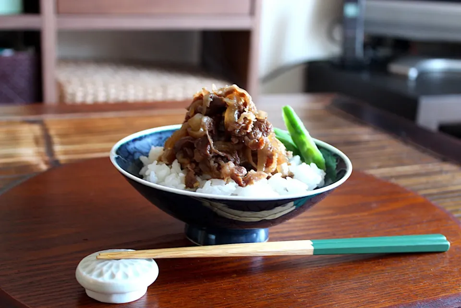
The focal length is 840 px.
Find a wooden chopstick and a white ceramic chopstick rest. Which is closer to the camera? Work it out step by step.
Wooden chopstick: at (296, 248), depth ~ 54.2 cm
White ceramic chopstick rest: at (115, 277), depth ~ 48.9 cm
Compare the depths: 48.9 < 54.2
Closer: white ceramic chopstick rest
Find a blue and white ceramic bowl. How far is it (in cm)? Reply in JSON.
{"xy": [217, 207], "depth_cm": 52.0}
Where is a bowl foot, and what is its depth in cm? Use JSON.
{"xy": [224, 236], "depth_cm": 55.7}
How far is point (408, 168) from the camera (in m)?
0.770
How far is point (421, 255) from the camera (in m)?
0.567
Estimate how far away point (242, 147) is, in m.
0.563
